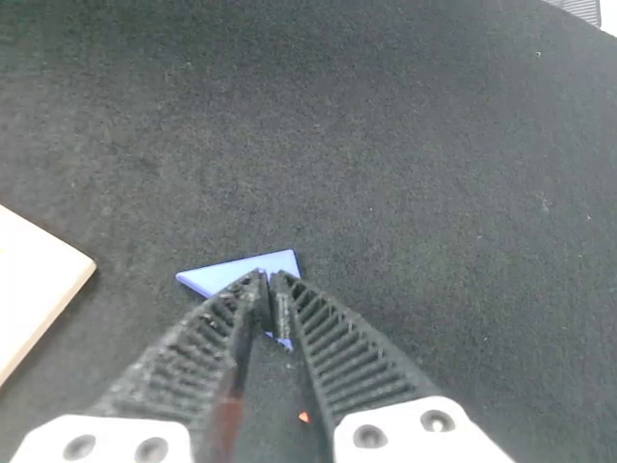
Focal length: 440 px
What depth does the camera see pixel column 586, row 309 at?
21.5 cm.
Okay, pixel column 75, row 334 versus pixel column 192, row 427: which one's closer to the camera?
Pixel column 192, row 427.
Let me check the distance from pixel column 75, row 334 to pixel column 381, row 384.
12.3 cm.
I'd like to know the distance between pixel column 586, row 309 and pixel column 377, row 351.
17.0 cm.
What's the camera depth reading for pixel column 261, row 59?
23.0 cm.
How far from the camera would you say pixel column 377, row 351 is?
9.7 cm.
